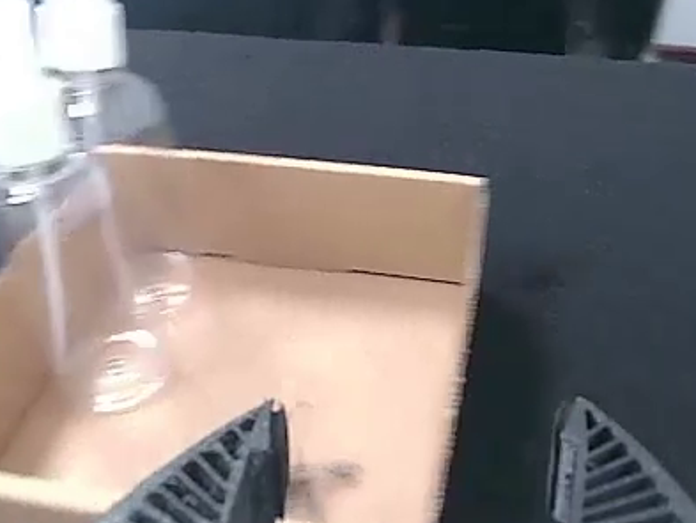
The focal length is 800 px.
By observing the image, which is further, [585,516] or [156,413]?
[156,413]

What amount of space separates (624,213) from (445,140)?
0.087 meters

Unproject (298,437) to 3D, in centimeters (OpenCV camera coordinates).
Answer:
(-1.6, 5.7, 26.2)

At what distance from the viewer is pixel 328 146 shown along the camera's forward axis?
1.228ft

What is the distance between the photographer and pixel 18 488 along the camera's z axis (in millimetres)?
203

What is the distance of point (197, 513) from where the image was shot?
10.4 cm

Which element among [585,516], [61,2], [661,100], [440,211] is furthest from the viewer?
[661,100]

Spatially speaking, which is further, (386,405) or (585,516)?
(386,405)

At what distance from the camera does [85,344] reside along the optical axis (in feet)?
0.900

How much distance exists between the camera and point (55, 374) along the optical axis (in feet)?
0.925

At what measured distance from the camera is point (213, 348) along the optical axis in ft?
0.953

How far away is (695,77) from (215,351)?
0.868ft

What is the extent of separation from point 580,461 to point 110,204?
0.183 m

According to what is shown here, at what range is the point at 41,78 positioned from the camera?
0.714 ft

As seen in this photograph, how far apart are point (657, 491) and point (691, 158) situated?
0.912ft

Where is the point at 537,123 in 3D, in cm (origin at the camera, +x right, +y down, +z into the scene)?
(8.8, -6.4, 37.3)

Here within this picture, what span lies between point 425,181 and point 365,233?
3.4 cm

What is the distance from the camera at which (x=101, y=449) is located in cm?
26.5

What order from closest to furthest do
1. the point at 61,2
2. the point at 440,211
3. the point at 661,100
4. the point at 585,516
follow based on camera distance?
the point at 585,516
the point at 61,2
the point at 440,211
the point at 661,100

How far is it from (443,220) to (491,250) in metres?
0.044

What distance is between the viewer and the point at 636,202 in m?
0.330

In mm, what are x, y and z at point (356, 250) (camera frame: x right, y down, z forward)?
(3, -4, 302)

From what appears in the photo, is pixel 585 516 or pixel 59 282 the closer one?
pixel 585 516
